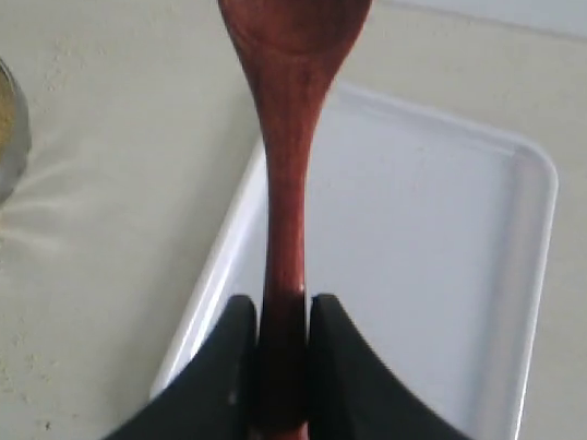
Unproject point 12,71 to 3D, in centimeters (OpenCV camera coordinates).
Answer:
(-20.0, -10.6, 37.8)

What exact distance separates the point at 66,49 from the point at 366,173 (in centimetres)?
23.6

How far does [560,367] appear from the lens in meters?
0.326

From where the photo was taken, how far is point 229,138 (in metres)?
0.368

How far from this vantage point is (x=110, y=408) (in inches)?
12.03

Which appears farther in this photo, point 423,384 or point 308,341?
point 423,384

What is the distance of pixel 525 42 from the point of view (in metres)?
0.409

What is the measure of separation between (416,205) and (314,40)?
0.260m

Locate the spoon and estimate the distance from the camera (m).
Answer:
(287, 171), 0.107 m

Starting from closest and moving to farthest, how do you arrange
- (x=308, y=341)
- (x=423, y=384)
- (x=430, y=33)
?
(x=308, y=341) → (x=423, y=384) → (x=430, y=33)

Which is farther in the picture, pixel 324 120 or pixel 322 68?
pixel 324 120

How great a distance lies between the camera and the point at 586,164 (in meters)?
0.374

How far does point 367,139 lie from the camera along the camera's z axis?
0.372 metres

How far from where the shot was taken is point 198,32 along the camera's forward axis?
1.307ft

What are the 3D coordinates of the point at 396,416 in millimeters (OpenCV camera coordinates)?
(14, 26, 75)

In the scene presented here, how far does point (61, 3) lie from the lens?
402 millimetres

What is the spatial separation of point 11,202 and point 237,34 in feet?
0.960

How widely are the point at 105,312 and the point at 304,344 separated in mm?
249
